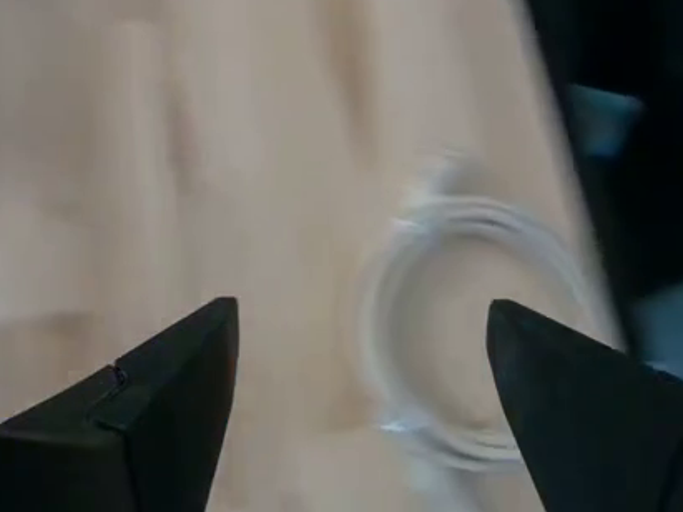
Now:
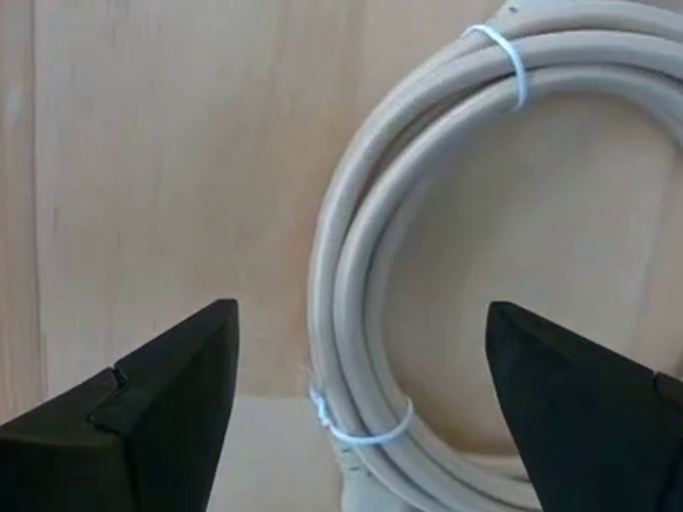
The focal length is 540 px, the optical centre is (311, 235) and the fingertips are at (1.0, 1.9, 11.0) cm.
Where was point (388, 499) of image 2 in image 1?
[436, 467]
